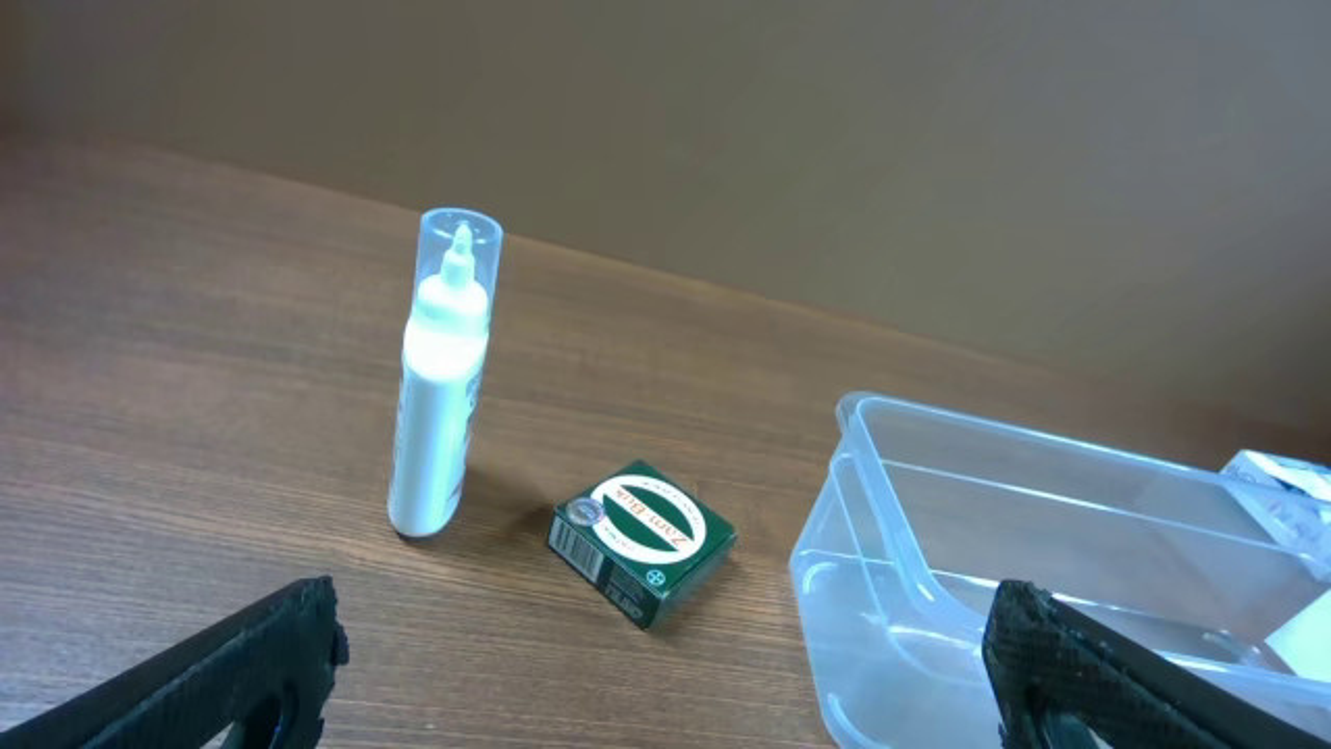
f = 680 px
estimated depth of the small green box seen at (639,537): 29.8cm
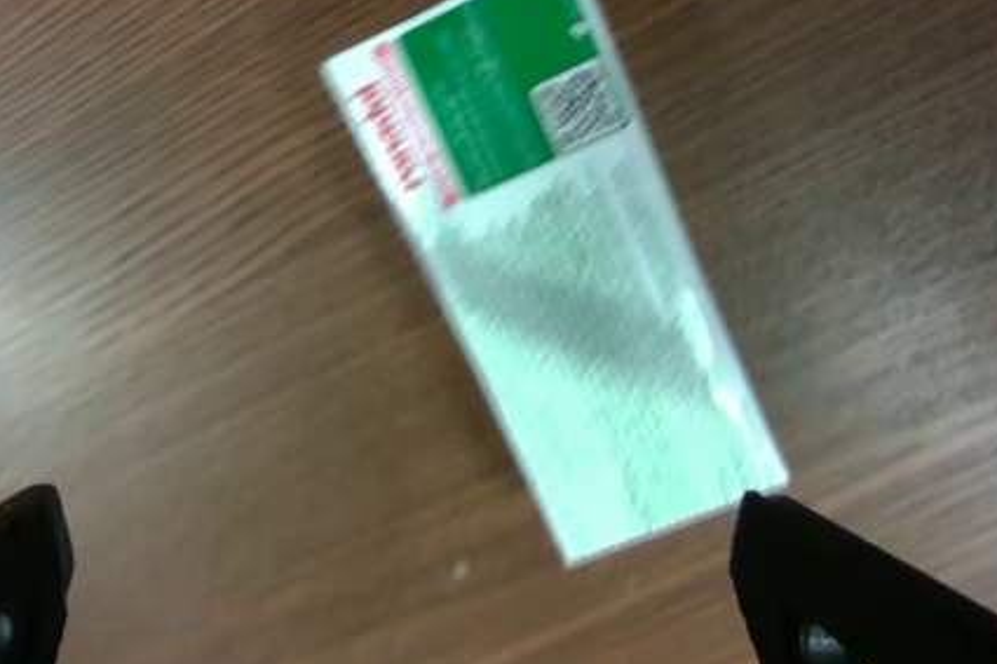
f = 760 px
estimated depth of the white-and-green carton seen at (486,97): 14.5cm
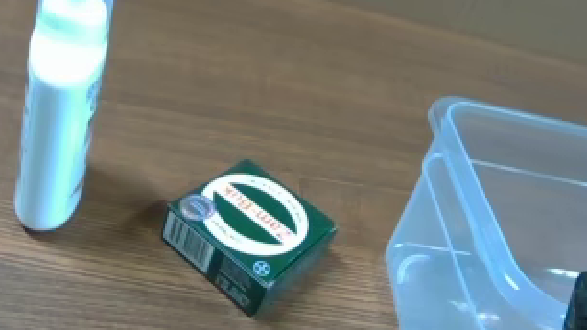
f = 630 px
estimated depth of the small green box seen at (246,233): 29.7cm
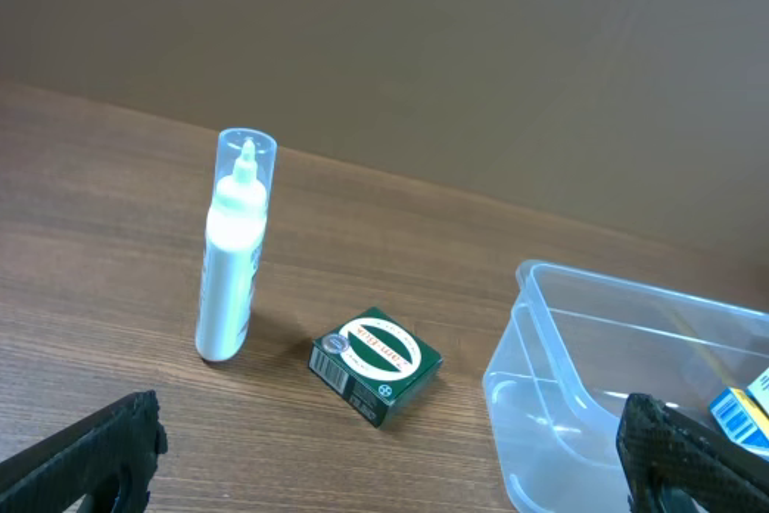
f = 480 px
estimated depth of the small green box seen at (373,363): 29.7cm
